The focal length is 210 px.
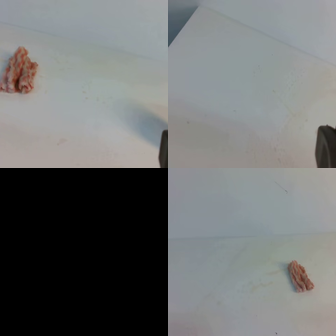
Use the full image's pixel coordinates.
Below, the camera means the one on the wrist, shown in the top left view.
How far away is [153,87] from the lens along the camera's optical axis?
0.484 meters

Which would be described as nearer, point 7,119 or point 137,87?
point 7,119

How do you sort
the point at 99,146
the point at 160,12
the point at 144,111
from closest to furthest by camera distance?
1. the point at 99,146
2. the point at 144,111
3. the point at 160,12

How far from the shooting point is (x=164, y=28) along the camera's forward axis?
0.553 m

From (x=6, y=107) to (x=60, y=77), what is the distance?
131 mm

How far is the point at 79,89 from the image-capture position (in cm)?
41.5

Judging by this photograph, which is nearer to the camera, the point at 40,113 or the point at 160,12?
the point at 40,113

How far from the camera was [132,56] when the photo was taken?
23.07 inches

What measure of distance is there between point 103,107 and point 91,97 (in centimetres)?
3.1

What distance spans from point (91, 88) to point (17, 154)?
0.654 ft

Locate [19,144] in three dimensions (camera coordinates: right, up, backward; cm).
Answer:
(-8.6, -8.1, -28.9)

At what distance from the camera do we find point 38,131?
0.312 meters

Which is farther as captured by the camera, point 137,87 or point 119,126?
point 137,87

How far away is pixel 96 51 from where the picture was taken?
562 mm

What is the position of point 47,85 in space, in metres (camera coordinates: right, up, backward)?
(-0.069, -0.003, -0.403)

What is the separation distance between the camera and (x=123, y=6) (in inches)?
20.89

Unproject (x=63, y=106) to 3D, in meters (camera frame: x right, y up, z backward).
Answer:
(-0.036, -0.038, -0.366)

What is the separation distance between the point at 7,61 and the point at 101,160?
27.5cm

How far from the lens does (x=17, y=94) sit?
1.195 ft

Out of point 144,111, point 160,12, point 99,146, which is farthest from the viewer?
point 160,12

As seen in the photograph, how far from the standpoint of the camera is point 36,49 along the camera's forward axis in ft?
1.653

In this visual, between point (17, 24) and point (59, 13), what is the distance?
0.397 feet

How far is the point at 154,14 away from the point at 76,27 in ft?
0.657
